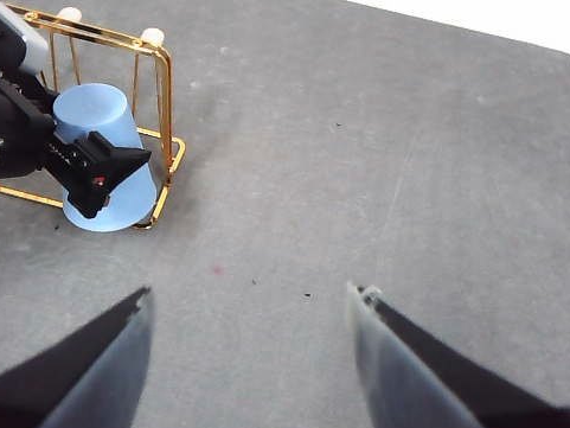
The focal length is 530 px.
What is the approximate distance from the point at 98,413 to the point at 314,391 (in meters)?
0.387

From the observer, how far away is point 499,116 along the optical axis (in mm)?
723

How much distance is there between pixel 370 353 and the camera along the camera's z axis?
11.7cm

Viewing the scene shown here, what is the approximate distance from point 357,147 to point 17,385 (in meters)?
0.584

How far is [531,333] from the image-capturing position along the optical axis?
529mm

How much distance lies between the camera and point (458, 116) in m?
0.707

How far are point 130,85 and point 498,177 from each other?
17.87 inches

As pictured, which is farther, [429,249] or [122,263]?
[429,249]

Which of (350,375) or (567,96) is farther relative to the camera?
(567,96)

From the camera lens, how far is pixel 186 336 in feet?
1.520

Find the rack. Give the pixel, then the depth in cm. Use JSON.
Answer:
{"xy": [165, 82], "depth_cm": 43.6}

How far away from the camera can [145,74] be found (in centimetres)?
64.9

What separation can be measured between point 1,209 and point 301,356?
1.029 ft

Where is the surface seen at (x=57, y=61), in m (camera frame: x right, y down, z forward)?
(-0.275, -0.185, 0.633)

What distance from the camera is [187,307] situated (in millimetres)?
480

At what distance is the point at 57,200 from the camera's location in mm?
518

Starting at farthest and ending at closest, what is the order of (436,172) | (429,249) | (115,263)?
(436,172)
(429,249)
(115,263)

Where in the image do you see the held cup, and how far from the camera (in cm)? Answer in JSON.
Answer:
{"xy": [91, 107], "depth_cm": 35.9}

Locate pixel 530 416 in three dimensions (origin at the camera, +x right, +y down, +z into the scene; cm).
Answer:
(3.0, 2.5, 6.8)
